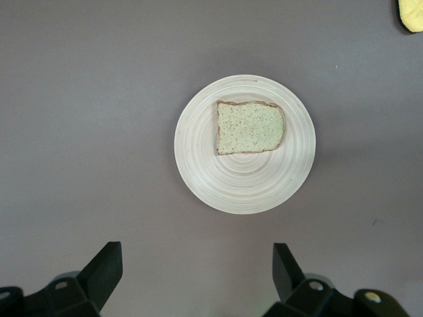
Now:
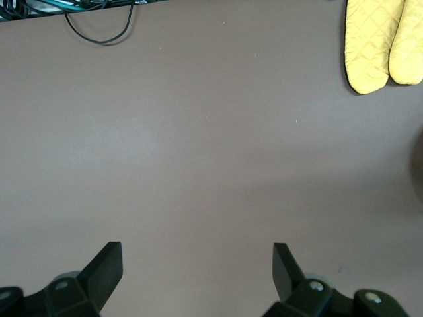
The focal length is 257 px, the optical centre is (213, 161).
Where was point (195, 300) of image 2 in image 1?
[227, 253]
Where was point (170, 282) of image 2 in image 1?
[203, 236]
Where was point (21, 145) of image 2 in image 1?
[46, 101]
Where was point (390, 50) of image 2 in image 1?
out of view
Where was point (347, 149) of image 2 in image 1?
[391, 97]
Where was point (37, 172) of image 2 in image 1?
[65, 128]
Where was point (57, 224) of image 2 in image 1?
[89, 180]
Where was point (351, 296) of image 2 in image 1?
on the gripper
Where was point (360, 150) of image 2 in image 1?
[405, 97]
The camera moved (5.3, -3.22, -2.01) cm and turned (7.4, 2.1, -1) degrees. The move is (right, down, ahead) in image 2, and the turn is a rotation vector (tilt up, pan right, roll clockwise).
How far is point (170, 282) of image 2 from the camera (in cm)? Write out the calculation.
In image 1: (203, 236)
Lens distortion: small
Corrected for the turn = (203, 236) rotated by (-7.4, -2.1, 1) degrees = (191, 274)
Parallax in x = 191 - 170 = 21 px
Pixels from centre = 191 - 213 = -22 px
Depth = (focal length * move right - pixels from centre * move ahead) / parallax = (257 * 5.3 - (-22) * (-2.01)) / 21 = (1362.1 - 44.22) / 21 = 1317.88 / 21 = 62.8 cm
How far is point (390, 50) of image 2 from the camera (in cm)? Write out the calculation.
In image 1: out of view, so can't triangulate
Depth by eye ≈ 56.8 cm
